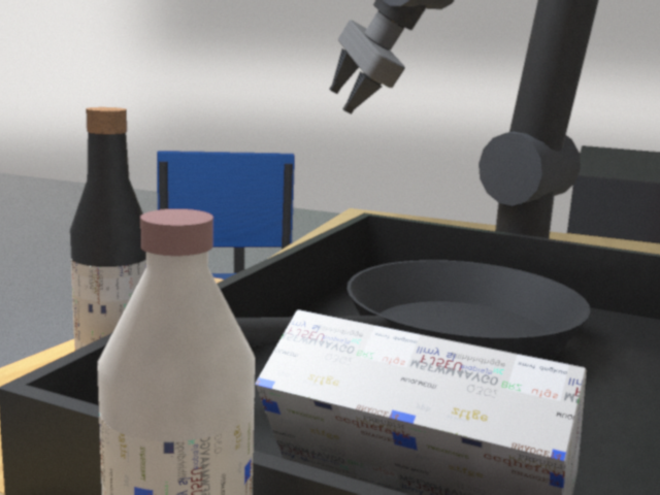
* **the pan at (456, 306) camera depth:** 870 mm
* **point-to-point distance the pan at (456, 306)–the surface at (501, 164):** 217 mm
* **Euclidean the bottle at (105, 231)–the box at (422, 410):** 289 mm
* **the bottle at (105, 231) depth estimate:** 584 mm
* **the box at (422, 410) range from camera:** 424 mm
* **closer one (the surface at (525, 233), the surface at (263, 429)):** The surface at (263, 429)
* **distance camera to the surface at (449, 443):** 419 mm
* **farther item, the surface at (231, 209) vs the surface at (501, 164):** The surface at (231, 209)
